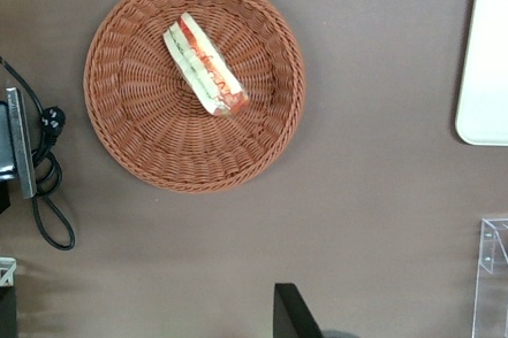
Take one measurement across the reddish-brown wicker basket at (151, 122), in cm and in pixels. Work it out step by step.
Physical span ~ 29.1 cm
Edges: (84, 83), (304, 83)
Apparent span = 304 - 84 = 220 px
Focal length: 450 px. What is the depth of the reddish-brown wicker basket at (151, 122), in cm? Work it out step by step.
Depth = focal length * physical span / apparent span = 450 * 29.1 / 220 = 59.5 cm
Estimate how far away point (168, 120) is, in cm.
63.7
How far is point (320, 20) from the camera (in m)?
0.62
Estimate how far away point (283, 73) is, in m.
0.60
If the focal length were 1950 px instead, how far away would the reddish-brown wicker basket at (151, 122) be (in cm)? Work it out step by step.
Depth = focal length * physical span / apparent span = 1950 * 29.1 / 220 = 257.9 cm
